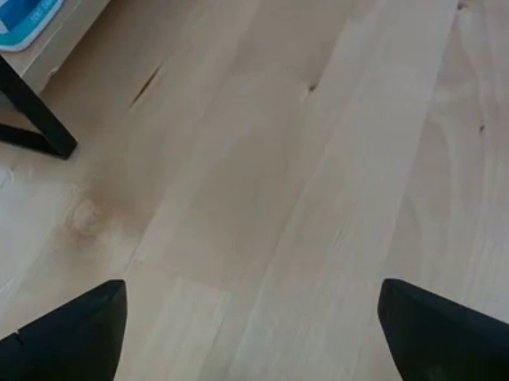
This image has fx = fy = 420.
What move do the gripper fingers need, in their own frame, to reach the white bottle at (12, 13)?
3.8 inches to the left; 3.2 inches up; 4.1 inches forward

